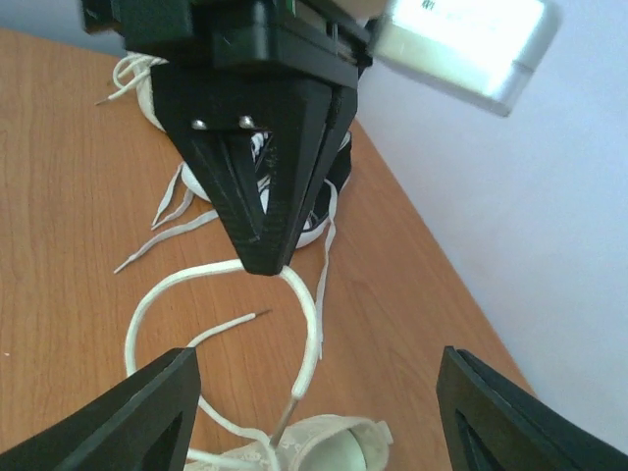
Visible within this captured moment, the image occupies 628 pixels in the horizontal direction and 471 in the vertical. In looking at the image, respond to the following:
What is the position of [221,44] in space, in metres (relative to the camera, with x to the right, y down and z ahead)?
(-0.025, -0.051, 0.103)

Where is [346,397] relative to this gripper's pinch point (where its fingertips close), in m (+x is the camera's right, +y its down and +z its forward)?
(0.030, 0.124, 0.276)

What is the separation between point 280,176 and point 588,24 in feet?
1.672

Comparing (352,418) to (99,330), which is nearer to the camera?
(352,418)

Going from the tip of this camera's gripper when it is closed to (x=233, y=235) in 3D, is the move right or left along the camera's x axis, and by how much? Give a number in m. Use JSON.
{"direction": "left", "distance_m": 0.034}

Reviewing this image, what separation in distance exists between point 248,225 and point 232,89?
0.052 metres

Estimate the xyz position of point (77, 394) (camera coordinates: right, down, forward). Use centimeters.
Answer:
(-17.2, 11.6, 27.6)

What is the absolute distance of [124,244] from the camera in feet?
1.222

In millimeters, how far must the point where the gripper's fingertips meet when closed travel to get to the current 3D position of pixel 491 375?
39

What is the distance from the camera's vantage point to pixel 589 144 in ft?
1.470

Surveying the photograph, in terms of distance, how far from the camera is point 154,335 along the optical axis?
0.329m

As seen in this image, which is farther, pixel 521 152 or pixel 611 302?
pixel 521 152

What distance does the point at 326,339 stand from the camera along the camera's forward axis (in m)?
0.406

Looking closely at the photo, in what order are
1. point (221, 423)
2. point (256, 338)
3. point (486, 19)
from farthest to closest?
point (256, 338) > point (221, 423) > point (486, 19)

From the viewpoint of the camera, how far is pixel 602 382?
0.440 metres

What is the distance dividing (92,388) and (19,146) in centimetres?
27.0

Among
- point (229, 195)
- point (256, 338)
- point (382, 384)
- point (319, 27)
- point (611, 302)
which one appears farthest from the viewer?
point (611, 302)

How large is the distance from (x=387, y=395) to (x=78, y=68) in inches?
22.34

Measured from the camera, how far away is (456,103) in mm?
603

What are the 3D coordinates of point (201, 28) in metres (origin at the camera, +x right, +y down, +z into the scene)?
(-0.031, -0.056, 0.104)

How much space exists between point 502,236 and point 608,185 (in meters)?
0.142

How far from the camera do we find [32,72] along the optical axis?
47.0 cm

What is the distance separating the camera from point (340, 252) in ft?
1.665

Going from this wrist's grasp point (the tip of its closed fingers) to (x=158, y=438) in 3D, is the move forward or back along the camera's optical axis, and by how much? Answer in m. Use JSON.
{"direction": "back", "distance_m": 0.023}

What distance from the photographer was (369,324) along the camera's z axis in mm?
447

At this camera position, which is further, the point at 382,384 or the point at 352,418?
the point at 382,384

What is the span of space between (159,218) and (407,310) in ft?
1.042
